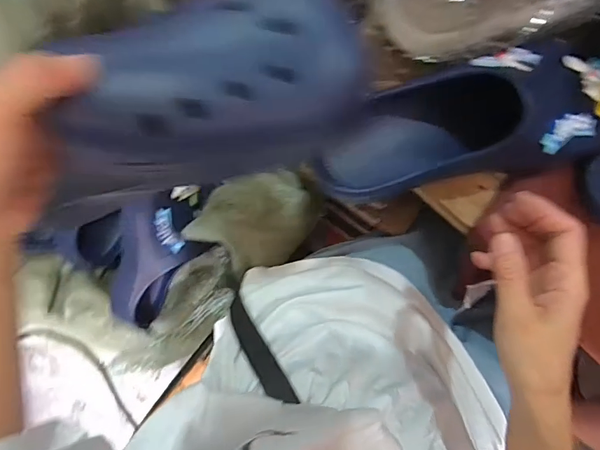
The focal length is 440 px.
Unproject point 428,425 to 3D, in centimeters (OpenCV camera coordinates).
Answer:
(12.5, 19.5, 40.4)

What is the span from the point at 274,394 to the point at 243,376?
38 mm

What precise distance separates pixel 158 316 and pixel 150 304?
0.027m

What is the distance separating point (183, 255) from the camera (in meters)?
0.687

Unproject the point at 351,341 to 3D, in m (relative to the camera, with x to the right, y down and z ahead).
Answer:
(0.055, 0.124, 0.453)

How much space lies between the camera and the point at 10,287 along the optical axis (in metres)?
0.273

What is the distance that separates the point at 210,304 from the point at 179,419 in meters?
0.330

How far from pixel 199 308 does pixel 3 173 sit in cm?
51.6

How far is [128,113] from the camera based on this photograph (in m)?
0.245

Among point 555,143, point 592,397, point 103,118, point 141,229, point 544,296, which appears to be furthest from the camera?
point 592,397

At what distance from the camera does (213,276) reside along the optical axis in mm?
773

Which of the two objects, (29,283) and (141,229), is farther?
(29,283)

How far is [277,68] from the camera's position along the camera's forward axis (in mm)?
246

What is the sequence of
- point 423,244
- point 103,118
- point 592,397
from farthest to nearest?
point 592,397
point 423,244
point 103,118

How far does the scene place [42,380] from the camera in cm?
105.5

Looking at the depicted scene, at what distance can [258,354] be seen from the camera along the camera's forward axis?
0.434 m

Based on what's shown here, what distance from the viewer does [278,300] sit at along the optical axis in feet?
1.611

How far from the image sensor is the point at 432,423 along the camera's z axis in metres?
0.407

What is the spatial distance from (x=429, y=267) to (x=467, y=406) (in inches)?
6.89

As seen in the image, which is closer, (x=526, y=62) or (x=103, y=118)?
(x=103, y=118)

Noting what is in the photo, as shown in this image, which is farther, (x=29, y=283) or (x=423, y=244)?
(x=29, y=283)

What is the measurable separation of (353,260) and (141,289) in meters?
0.336

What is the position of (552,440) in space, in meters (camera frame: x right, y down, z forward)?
(0.173, 0.148, 0.277)
